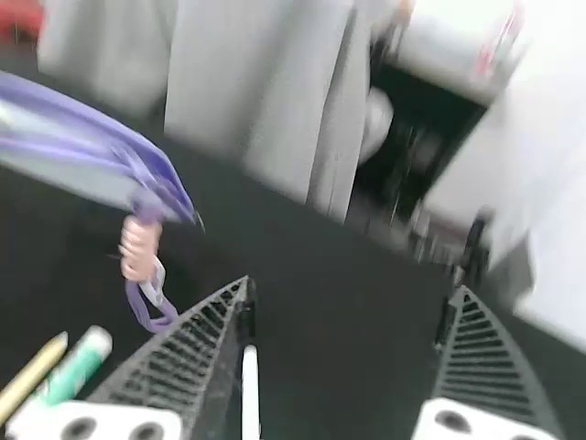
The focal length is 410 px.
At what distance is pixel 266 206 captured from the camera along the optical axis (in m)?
0.50

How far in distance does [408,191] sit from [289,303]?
132.9 centimetres

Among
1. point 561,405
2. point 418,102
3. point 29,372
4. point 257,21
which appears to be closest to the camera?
point 29,372

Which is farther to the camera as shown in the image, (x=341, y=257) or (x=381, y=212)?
(x=381, y=212)

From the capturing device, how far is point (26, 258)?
36.2 centimetres

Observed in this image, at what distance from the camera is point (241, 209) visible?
483 mm

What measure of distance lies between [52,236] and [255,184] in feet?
0.76

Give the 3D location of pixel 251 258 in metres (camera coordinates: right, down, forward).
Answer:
(-0.039, 0.044, 0.433)

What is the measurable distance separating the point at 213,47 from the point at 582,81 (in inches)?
51.56

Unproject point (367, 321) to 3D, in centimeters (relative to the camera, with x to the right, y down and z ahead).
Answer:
(7.9, 10.5, 41.3)

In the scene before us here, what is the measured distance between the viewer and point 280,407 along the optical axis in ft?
1.08

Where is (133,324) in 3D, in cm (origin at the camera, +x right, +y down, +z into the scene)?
(-12.8, 9.0, 34.4)

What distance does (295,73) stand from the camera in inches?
23.23

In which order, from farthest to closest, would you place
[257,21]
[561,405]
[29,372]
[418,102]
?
[418,102] → [257,21] → [561,405] → [29,372]

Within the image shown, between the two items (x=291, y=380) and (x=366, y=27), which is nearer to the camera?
(x=291, y=380)

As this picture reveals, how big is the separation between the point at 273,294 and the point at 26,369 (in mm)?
207

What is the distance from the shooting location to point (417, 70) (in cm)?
129.6

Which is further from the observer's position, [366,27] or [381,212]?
[381,212]

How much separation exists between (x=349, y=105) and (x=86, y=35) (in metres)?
0.40

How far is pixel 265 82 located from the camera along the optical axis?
0.61 m

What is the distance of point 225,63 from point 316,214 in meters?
0.26

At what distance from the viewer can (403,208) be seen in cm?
169.4

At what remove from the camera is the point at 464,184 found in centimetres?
181.7
